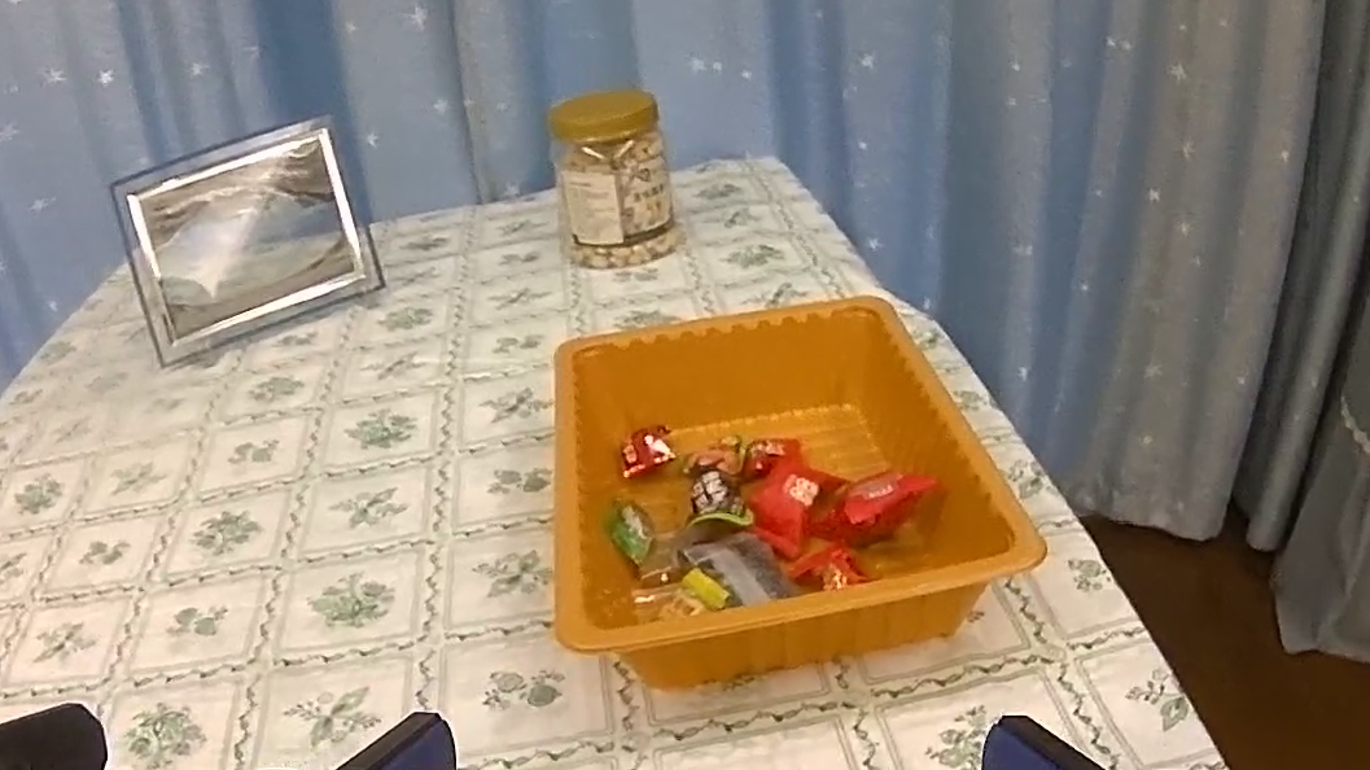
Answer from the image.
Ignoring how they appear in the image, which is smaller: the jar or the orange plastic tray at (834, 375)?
jar
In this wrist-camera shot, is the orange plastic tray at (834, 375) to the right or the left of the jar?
right
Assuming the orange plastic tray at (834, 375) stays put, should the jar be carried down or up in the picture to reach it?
down
